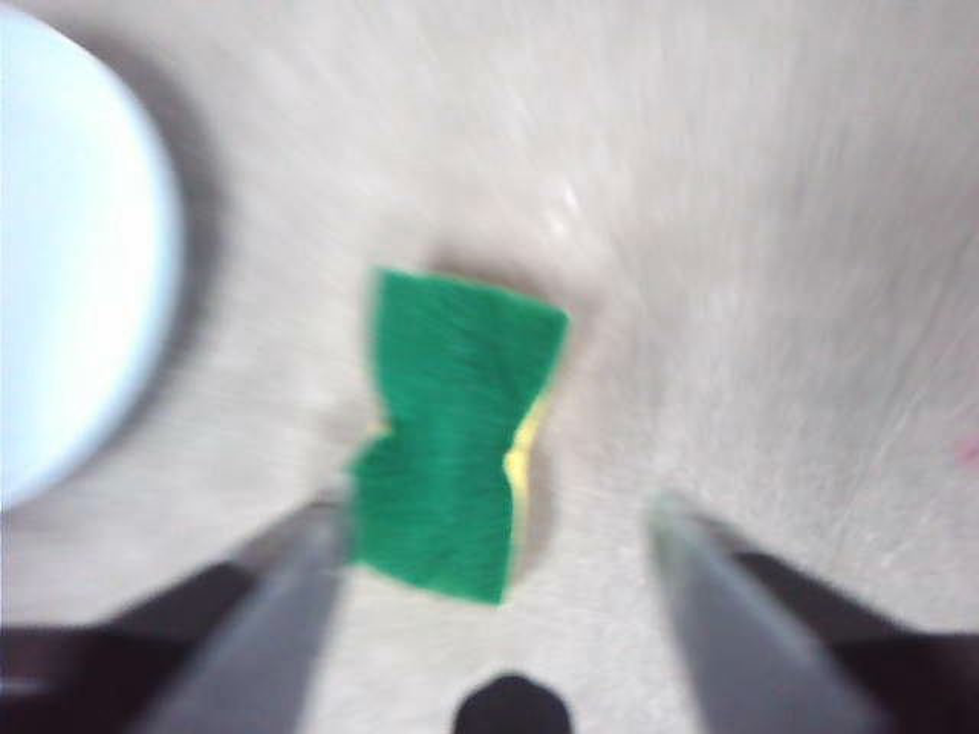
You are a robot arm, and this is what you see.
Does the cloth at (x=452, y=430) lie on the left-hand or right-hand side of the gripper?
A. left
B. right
A
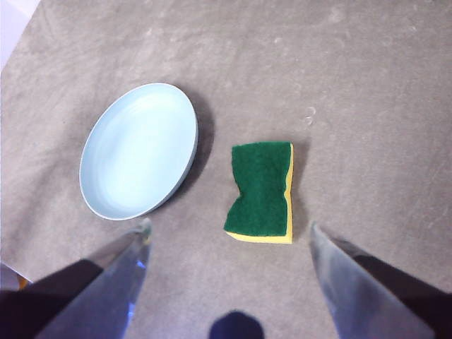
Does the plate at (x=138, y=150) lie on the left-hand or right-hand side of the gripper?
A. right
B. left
B
